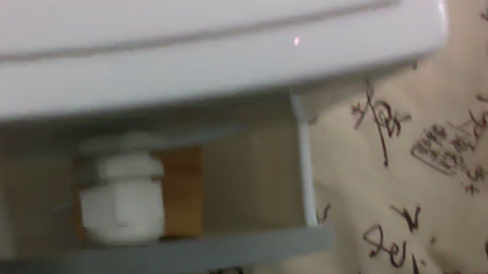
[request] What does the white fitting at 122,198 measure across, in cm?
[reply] I'd estimate 2.5 centimeters.
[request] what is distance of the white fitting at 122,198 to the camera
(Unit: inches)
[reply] Maybe 6.6 inches.
